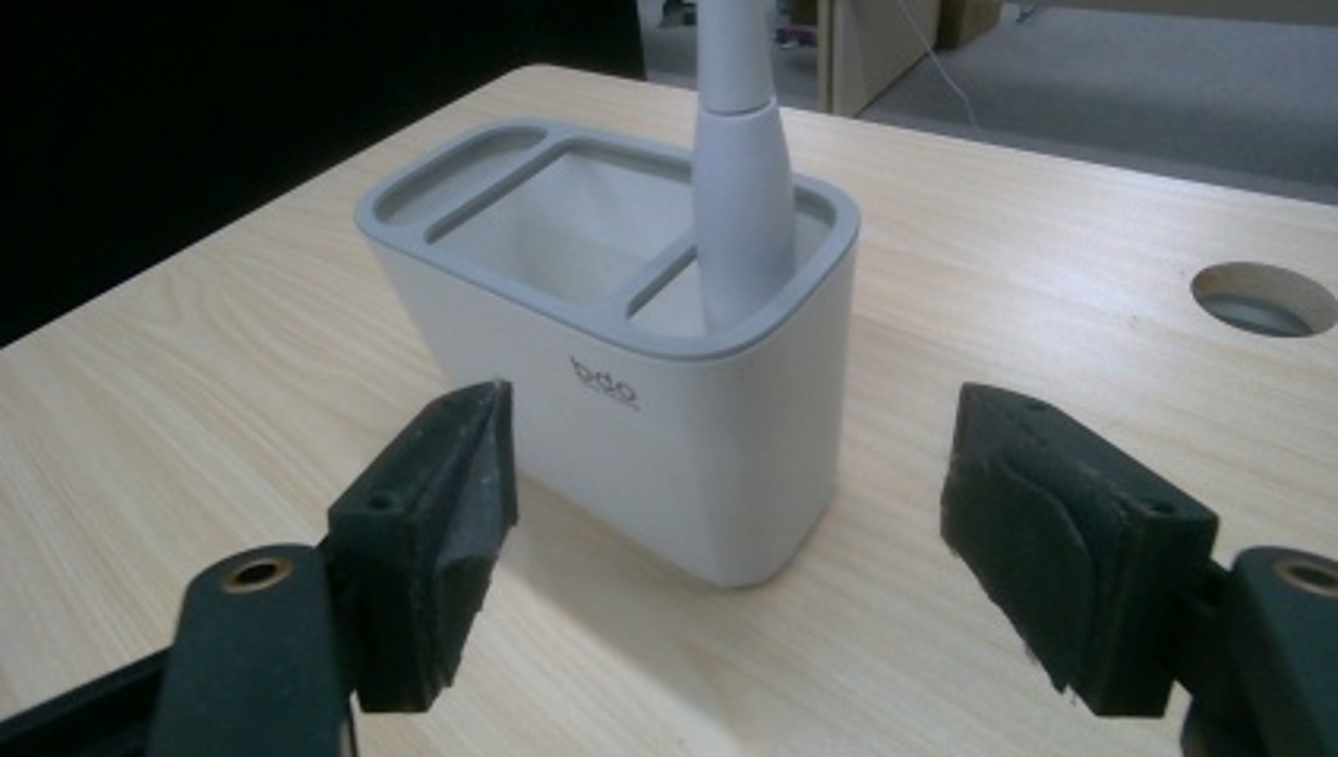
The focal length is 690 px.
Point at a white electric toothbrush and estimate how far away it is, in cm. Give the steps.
Position in the image: (740, 156)
Endpoints: (694, 166), (788, 159)
Size in pixels = √((788 − 694)² + (166 − 159)²) = 94 px
True size ≈ 2.0 cm
Distance = focal length × true size ÷ size in pixels = 690 × 2.0 ÷ 94 = 14.7 cm
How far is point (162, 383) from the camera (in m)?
0.352
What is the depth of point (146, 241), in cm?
73.0
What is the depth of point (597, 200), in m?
0.246
